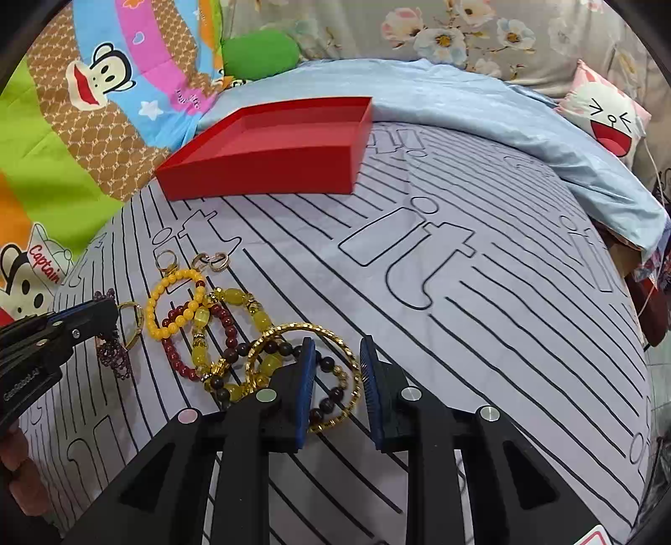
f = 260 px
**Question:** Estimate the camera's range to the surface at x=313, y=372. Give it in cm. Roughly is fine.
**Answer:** 10

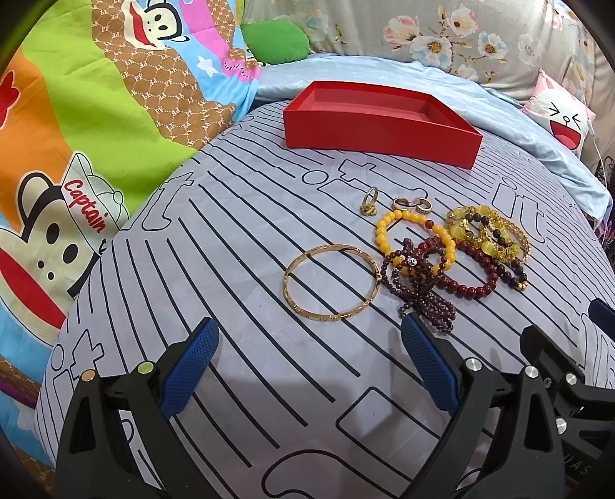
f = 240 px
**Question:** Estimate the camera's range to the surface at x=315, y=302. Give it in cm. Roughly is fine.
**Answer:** 14

